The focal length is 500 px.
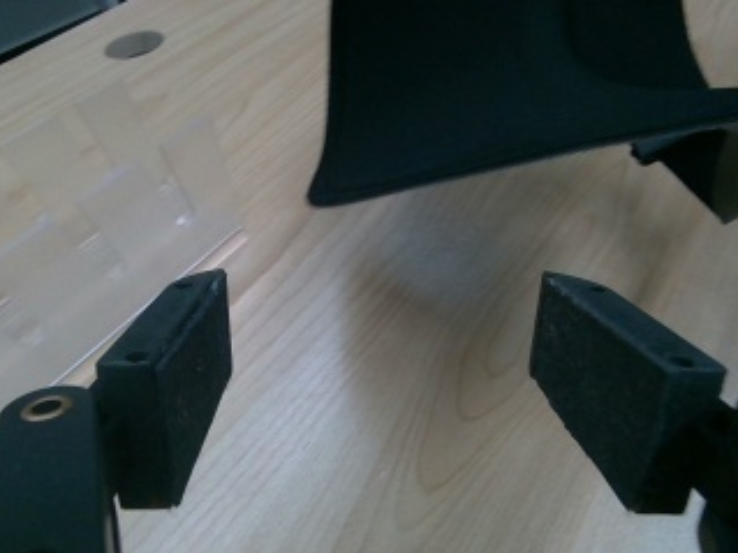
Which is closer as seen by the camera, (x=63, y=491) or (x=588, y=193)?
(x=63, y=491)

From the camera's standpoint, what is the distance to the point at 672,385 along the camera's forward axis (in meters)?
0.080

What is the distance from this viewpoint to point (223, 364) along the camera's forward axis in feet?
0.336

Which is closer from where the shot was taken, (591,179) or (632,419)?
(632,419)

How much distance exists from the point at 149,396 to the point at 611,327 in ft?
0.257

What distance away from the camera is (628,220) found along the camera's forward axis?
0.376 m

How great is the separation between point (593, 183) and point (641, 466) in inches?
14.07

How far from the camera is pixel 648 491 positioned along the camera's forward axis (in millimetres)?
86

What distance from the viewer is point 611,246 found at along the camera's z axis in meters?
0.363

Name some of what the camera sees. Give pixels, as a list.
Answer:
- rack (40,232)

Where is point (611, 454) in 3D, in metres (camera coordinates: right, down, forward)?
(0.043, 0.032, 0.093)

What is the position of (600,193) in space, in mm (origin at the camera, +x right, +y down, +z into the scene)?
(176, -64, 396)

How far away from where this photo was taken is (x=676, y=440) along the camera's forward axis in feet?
0.271

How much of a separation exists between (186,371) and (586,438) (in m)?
0.077

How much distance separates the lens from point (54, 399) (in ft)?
0.211

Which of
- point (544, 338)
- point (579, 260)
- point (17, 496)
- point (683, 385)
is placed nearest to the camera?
point (17, 496)

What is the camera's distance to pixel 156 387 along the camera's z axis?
67mm
